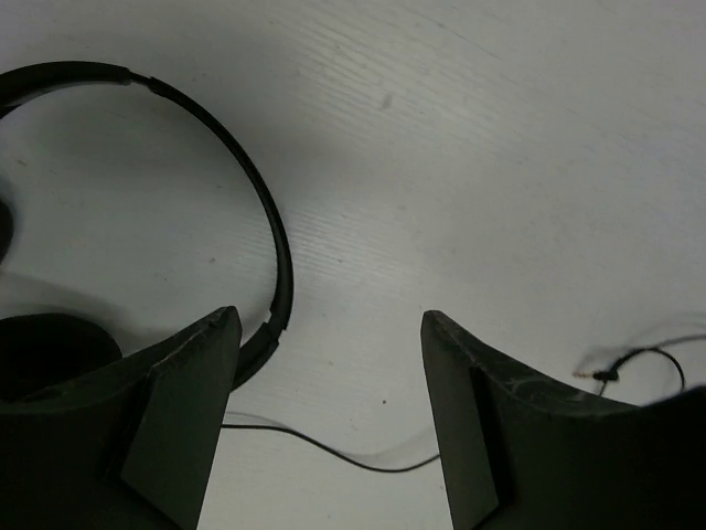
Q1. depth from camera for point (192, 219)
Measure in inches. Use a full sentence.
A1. The z-distance from the camera to point (192, 219) is 8.6 in.

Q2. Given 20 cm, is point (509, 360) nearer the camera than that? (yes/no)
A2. Yes.

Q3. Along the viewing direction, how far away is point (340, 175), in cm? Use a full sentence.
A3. Looking through the camera, point (340, 175) is about 21.9 cm away.

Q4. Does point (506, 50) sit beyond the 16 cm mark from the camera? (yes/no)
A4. Yes.

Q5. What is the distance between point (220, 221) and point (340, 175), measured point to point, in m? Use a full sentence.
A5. The straight-line distance between point (220, 221) and point (340, 175) is 0.065 m.

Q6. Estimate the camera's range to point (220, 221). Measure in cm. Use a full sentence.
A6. From the lens, point (220, 221) is about 22.0 cm away.

